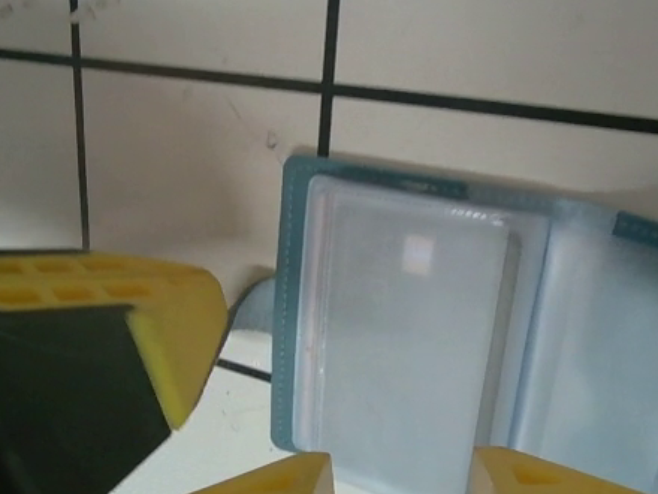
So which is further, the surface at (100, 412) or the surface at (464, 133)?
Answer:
The surface at (464, 133)
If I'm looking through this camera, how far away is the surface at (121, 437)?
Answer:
14 centimetres
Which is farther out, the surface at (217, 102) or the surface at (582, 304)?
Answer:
The surface at (217, 102)
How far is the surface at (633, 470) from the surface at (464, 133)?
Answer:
11 centimetres
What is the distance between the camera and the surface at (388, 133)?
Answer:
17 centimetres
